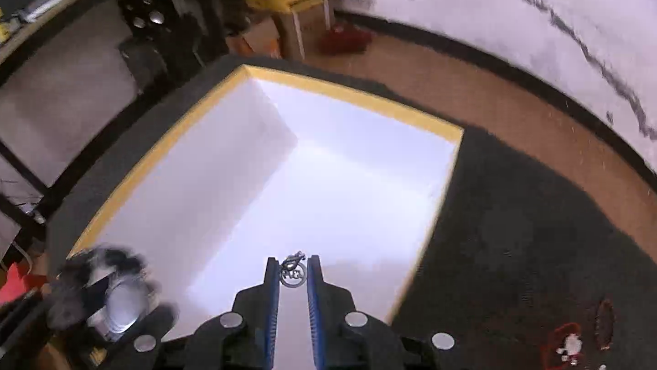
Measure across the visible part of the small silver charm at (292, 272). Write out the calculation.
Actual size ≈ 1.7 cm
Edges: (292, 288), (293, 254)
Size in the image = √((293 - 292)² + (288 - 254)²) = 34 px
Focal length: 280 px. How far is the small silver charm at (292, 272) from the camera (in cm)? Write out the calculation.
Depth = focal length · actual size / size in the image = 280 · 1.7 / 34 = 14.0 cm
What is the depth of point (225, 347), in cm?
6.9
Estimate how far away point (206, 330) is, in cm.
7.3
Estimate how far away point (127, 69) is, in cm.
104.3
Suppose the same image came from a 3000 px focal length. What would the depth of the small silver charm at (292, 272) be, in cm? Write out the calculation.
Depth = focal length · actual size / size in the image = 3000 · 1.7 / 34 = 150.0 cm
